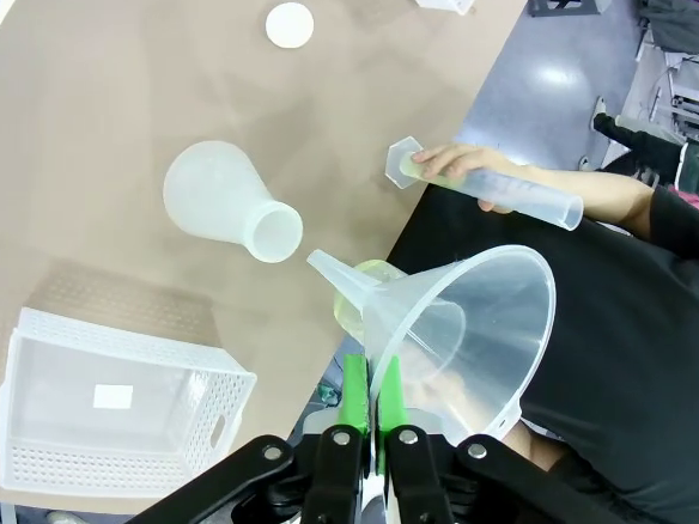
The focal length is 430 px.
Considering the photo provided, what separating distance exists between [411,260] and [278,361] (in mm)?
247

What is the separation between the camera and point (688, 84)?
349.0cm

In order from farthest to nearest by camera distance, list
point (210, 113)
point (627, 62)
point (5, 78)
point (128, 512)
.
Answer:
point (627, 62) → point (128, 512) → point (210, 113) → point (5, 78)

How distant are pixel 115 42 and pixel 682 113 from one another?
18.403 ft

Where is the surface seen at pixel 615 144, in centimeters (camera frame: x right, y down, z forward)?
(230.0, -103.8, 317.7)

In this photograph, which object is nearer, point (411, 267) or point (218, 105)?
point (218, 105)

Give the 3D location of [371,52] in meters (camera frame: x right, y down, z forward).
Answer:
(0.027, -0.267, 0.507)

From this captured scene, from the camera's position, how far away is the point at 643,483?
393 millimetres

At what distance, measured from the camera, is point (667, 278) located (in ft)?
1.403

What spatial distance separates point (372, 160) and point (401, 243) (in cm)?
14.8

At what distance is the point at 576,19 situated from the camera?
2.195m

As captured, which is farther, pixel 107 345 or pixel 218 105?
pixel 218 105

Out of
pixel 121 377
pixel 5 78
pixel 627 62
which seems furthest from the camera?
pixel 627 62

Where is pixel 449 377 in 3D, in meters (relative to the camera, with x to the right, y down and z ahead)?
(0.045, 0.052, 0.188)

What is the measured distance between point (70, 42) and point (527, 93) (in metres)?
2.328

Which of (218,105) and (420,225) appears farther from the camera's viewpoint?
(420,225)

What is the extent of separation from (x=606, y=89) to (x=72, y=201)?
351.0cm

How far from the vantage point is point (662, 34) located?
2552 mm

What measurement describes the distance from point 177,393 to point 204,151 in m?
0.312

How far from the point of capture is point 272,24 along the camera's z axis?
1.351 feet

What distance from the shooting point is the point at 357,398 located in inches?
4.82

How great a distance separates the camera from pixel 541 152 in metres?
2.426

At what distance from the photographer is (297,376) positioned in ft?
2.118
